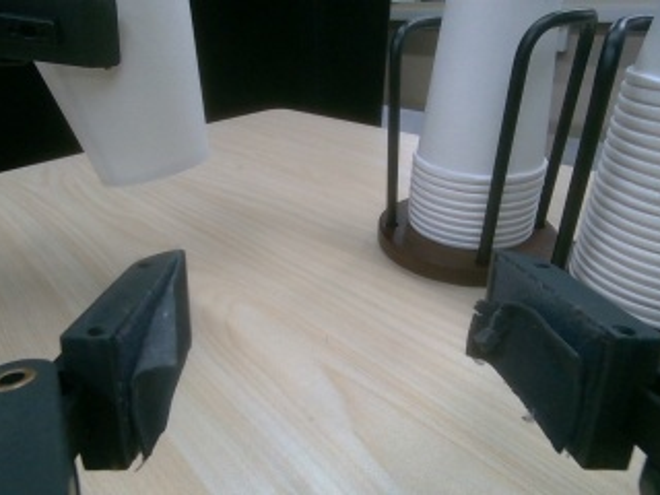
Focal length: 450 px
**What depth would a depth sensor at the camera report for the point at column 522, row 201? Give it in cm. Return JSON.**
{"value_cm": 25.3}

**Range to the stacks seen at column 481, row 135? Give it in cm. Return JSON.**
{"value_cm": 23.5}

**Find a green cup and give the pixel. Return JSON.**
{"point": null}

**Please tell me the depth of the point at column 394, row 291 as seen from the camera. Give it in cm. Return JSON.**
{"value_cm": 25.0}

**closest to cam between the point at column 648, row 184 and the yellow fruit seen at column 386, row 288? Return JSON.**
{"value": null}

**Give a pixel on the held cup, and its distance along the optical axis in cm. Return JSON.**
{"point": [135, 93], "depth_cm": 17.2}

